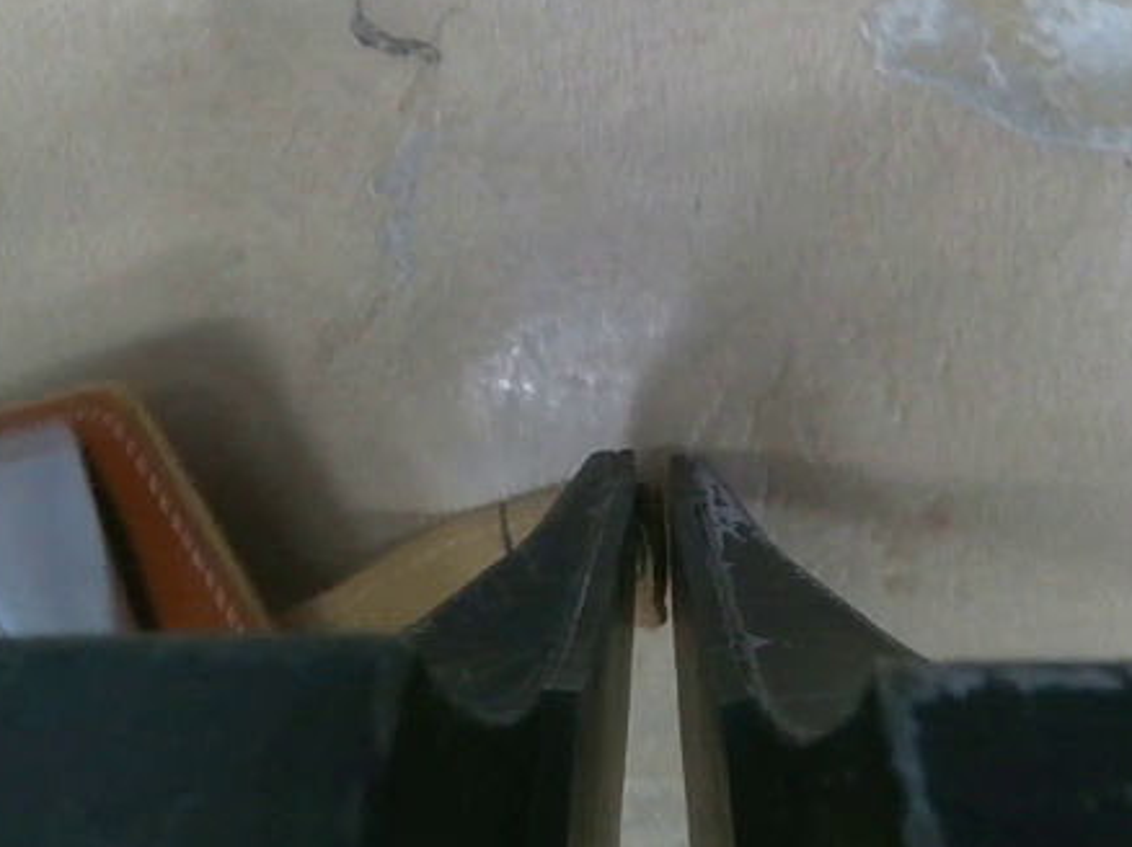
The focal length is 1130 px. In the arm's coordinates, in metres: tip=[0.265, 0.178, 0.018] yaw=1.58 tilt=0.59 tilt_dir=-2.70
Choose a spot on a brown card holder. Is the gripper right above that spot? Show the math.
Brown card holder: at (182, 579)
Going straight down, the gripper lands at: (665, 467)
Error right in the picture: about -0.066 m
Error up in the picture: about -0.016 m
Picture right, in the arm's axes = (cos(yaw), sin(yaw)) = (cos(1.58), sin(1.58)) = (-0.009, 1.000)
Picture up, in the arm's axes = (-sin(yaw), cos(yaw)) = (-1.000, -0.009)
Move = error right * picture right + error up * picture up = -0.066 * (-0.009, 1.000) + (-0.016) * (-1.000, -0.009) = (0.017, -0.066) m
New position = tip + move = (0.265, 0.178) + (0.017, -0.066) = (0.282, 0.112) m
Distance to move = sqrt(0.017^2 + (-0.066)^2) = 0.068 m
Lined up (within 0.02 m)? 0.068 >= 0.02, so no
